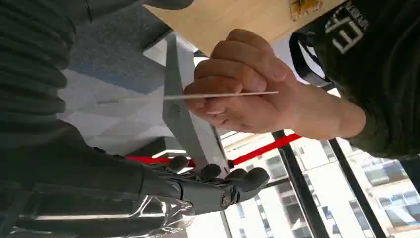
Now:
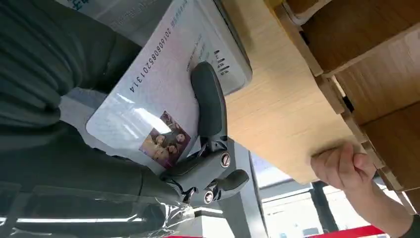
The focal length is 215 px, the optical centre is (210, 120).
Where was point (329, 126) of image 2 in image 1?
out of view
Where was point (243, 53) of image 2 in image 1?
out of view
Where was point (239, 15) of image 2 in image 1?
out of view
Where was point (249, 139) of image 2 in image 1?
out of view
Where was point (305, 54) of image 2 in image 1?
out of view
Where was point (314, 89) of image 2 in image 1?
out of view
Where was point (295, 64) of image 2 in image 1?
out of view
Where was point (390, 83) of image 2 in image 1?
out of view
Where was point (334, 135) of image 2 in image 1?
out of view
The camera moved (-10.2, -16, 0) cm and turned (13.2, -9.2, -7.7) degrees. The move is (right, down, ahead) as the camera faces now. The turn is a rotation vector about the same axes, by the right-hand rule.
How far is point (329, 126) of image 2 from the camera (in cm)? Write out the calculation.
In image 1: out of view, so can't triangulate
Depth by eye ≈ 31.3 cm
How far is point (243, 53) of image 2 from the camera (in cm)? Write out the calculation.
In image 1: out of view, so can't triangulate
Depth by eye ≈ 15.6 cm
